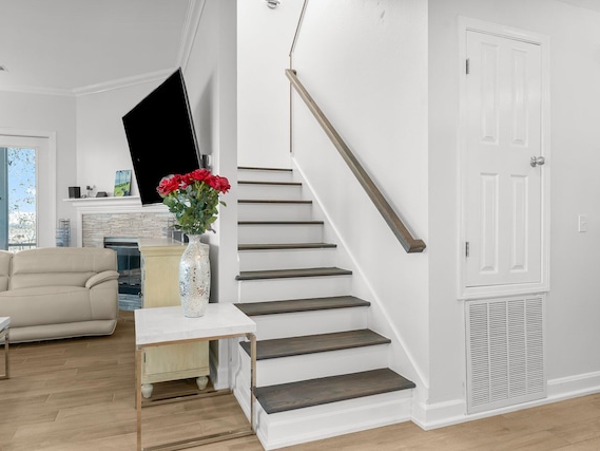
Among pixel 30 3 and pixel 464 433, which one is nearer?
pixel 464 433

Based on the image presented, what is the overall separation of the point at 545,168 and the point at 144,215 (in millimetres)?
4372

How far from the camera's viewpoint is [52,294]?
3802mm

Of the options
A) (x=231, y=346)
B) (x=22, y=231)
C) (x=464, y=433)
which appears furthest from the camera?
(x=22, y=231)

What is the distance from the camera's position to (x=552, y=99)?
2.67 m

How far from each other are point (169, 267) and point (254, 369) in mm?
974

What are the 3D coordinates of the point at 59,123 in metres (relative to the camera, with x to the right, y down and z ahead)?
(-3.23, -1.38, 5.67)

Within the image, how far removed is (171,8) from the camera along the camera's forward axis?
3.65 m

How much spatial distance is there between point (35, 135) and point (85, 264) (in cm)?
245

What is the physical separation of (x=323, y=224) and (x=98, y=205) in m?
3.33

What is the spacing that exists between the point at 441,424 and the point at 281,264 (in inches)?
60.7

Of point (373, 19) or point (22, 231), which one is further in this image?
point (22, 231)

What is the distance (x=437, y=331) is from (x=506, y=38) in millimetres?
1723

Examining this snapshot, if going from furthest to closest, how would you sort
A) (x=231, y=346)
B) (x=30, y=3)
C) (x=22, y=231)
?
(x=22, y=231) → (x=30, y=3) → (x=231, y=346)

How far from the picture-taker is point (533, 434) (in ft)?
7.34

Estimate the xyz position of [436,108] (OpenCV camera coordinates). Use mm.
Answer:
(739, -637, 2327)

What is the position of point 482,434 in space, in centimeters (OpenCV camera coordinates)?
(95, 109, 223)

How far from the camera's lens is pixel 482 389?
2443 millimetres

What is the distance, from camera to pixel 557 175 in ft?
8.87

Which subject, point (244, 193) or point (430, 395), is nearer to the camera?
point (430, 395)

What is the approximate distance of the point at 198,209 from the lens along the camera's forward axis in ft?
7.50

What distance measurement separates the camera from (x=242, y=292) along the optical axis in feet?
9.36

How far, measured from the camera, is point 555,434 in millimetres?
2243
